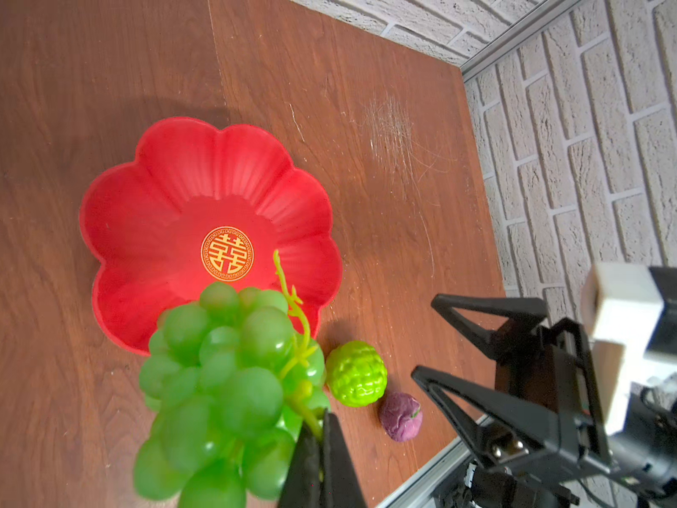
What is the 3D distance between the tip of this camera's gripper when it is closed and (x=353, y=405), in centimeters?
28.5

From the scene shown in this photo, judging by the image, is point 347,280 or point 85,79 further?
point 347,280

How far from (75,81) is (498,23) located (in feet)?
2.533

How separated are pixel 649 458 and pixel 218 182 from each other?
407mm

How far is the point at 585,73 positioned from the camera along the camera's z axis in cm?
59.1

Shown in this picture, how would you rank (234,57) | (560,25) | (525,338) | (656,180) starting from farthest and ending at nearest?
(560,25) > (656,180) > (234,57) > (525,338)

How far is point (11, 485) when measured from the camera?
0.672 feet

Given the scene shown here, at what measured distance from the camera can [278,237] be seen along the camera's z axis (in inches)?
14.48

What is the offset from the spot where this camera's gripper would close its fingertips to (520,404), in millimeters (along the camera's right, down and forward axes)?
(113, 30, 81)

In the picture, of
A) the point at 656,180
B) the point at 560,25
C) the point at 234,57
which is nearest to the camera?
the point at 234,57

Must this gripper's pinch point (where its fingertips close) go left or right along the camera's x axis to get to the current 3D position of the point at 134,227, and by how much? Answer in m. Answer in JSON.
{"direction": "left", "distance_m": 0.187}

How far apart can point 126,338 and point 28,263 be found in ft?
0.348

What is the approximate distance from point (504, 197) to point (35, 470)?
2.908ft

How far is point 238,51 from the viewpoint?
370 mm

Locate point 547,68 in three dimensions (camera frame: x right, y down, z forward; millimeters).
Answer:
(439, -366, 640)

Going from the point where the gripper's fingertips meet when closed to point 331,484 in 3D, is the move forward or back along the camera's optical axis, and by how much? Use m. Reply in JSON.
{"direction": "back", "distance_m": 0.029}

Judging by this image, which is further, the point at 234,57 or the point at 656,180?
the point at 656,180

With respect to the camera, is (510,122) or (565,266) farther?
(510,122)

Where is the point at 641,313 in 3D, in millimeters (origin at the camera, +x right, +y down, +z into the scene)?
(148, 27, 148)

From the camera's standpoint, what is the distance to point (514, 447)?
178 mm

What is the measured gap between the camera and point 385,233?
0.486 m

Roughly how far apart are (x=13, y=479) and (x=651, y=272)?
0.451m

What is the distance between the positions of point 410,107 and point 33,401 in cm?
65.1

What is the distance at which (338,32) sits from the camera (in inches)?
19.11

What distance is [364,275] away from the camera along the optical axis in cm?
44.7

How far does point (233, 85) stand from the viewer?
0.360 meters

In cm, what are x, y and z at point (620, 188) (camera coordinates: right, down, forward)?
(52.5, -11.5, 56.9)
